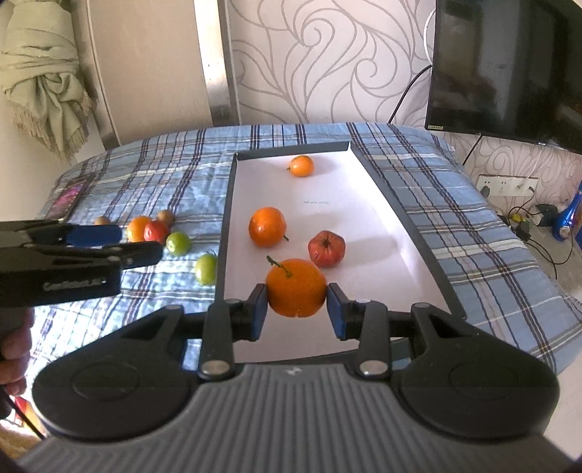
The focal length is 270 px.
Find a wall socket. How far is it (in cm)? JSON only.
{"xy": [502, 186], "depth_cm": 75.4}
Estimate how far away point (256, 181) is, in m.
0.37
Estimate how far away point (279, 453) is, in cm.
3.3
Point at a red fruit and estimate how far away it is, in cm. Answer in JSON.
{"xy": [326, 248], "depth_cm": 23.0}
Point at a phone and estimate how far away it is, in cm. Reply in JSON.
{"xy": [63, 206], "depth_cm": 37.3}
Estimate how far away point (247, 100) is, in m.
0.60
